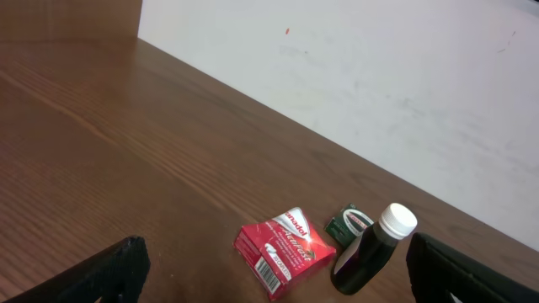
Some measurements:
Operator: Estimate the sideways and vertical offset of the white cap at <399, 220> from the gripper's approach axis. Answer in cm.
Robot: 12.1 centimetres to the right, then 9.9 centimetres down
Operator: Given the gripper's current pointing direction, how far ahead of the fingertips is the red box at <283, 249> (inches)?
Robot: 5.1 inches
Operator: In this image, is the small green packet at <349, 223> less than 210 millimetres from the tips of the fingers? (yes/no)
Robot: no
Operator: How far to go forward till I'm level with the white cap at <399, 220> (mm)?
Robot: 132 millimetres
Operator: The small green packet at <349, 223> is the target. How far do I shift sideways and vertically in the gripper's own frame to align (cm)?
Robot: 10.4 centimetres to the right, then 17.0 centimetres down
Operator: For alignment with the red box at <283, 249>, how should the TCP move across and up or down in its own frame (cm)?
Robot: 1.2 centimetres to the right, then 13.2 centimetres down
